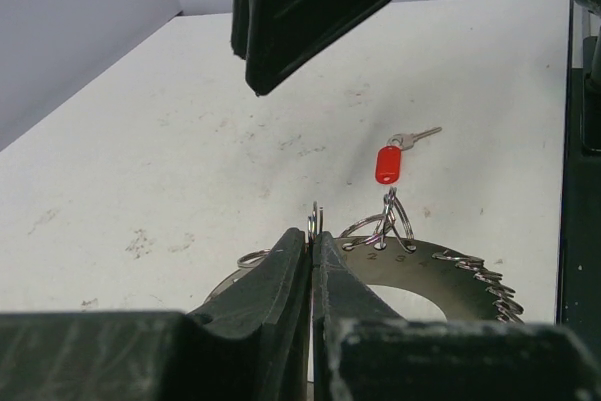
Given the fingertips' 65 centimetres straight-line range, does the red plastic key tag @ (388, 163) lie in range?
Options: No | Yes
Yes
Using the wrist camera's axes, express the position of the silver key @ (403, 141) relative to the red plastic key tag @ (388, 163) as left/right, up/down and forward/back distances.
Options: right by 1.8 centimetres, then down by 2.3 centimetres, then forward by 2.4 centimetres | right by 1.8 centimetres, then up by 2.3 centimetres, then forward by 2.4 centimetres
right by 1.8 centimetres, then up by 2.3 centimetres, then forward by 2.4 centimetres
